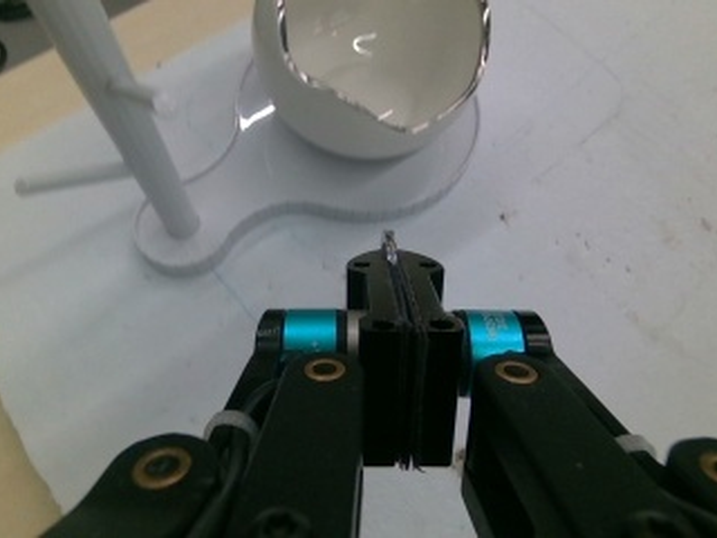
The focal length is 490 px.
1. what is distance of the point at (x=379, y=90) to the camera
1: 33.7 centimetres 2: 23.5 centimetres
1
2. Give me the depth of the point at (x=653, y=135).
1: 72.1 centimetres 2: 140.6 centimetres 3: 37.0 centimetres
3
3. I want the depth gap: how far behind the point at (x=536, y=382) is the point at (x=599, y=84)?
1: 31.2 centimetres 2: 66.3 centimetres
1
